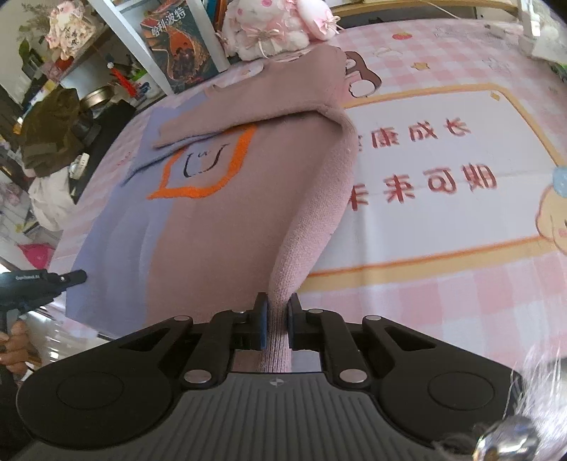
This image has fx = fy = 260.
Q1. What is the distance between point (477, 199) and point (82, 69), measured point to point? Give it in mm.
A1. 1191

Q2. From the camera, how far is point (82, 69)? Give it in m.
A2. 0.655

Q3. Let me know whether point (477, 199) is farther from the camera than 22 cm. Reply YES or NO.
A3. NO

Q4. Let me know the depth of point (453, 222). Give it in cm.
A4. 15.5

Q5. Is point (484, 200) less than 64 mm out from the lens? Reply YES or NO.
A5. NO

